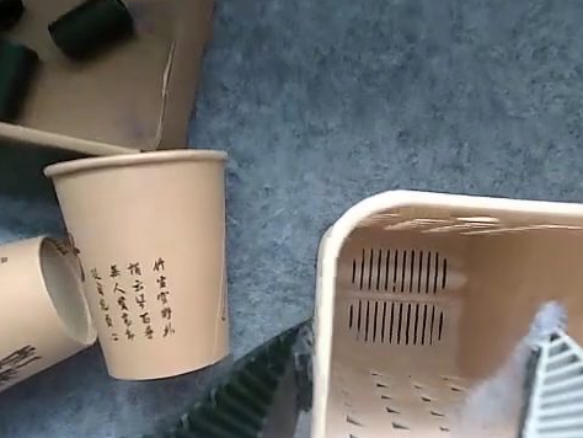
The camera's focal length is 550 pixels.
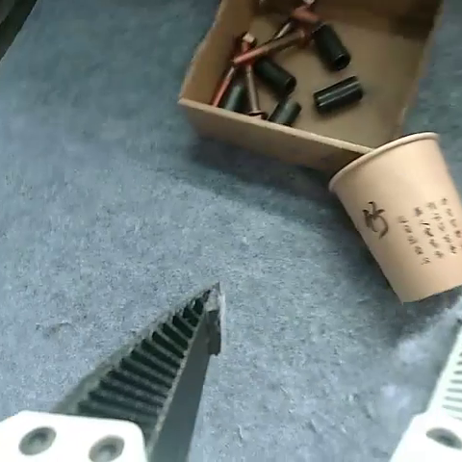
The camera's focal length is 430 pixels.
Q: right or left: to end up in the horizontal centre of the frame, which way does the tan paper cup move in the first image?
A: Right.
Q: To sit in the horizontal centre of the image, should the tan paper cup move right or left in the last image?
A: Left.
